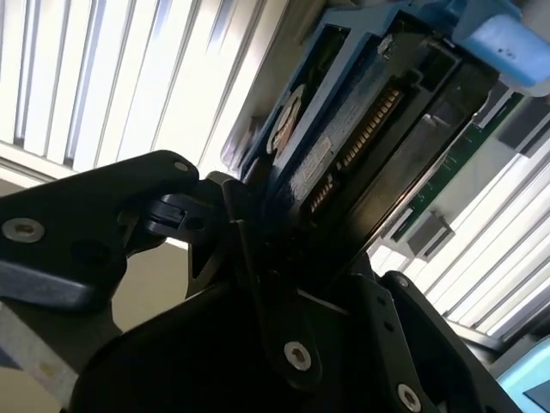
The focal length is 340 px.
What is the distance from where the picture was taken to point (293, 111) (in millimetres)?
147

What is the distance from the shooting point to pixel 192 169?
10.6 cm

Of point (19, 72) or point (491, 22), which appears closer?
point (491, 22)

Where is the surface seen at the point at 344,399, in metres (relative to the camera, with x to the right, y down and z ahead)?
(0.014, 0.038, 0.067)

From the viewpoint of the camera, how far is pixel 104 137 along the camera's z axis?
10.81 inches

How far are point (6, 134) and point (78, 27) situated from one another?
113mm

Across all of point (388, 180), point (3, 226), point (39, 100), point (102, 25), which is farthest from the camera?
point (39, 100)

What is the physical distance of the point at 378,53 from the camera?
0.308ft

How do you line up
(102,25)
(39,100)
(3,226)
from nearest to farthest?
(3,226) → (102,25) → (39,100)

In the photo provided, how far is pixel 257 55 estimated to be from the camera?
0.797 ft

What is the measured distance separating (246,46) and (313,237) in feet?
0.632

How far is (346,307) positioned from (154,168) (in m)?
0.067

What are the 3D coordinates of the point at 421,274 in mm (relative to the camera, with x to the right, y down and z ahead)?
(147, 66, 339)

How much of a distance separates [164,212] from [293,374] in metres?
0.058

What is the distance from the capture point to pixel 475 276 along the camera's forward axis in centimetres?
33.9

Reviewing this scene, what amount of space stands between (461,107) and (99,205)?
87 mm

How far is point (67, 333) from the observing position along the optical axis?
0.058 metres

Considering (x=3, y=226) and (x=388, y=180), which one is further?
(x=388, y=180)

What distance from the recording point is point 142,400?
0.171ft

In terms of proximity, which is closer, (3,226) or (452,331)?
(3,226)

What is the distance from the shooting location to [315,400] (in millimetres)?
63

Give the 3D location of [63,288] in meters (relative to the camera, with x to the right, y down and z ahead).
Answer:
(-0.038, 0.014, 0.059)

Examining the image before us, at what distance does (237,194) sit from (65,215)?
5.1cm
